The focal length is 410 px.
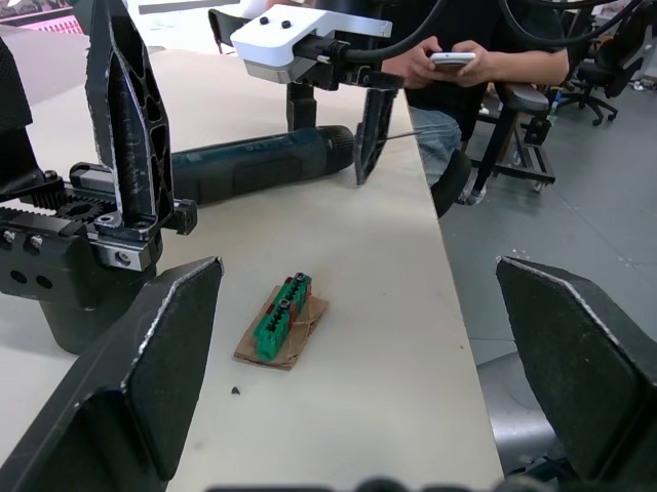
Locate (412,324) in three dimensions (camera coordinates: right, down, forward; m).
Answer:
(0.044, 0.043, 0.214)

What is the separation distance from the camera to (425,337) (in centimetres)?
20.7

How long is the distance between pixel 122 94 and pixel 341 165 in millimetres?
227

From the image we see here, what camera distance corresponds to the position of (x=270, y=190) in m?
0.32

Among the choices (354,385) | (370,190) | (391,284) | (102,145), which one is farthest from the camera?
(370,190)

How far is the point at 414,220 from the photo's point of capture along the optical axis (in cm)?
29.9

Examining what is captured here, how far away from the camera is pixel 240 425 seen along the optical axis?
160mm

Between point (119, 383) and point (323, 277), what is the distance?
0.603 feet

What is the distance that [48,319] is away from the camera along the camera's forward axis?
169 mm

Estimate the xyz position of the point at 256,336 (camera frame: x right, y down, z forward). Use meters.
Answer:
(-0.034, 0.044, 0.188)

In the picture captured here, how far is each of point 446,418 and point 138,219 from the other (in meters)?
0.15

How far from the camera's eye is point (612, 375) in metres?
0.06

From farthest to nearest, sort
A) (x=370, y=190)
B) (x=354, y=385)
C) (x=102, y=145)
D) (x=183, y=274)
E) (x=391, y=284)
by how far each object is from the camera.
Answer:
(x=370, y=190), (x=391, y=284), (x=354, y=385), (x=102, y=145), (x=183, y=274)

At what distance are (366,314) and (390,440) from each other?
0.231 ft

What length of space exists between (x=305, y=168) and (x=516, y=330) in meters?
0.25

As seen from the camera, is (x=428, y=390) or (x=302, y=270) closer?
(x=428, y=390)

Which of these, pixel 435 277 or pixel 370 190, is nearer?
pixel 435 277

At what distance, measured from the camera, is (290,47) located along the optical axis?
23.9 centimetres

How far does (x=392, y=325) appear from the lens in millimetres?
212

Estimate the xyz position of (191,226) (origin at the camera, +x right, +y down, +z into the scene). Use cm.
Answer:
(-5.7, -0.7, 17.0)

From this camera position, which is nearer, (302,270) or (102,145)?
(102,145)

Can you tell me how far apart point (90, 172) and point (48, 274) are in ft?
0.17

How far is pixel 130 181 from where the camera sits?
0.14 m
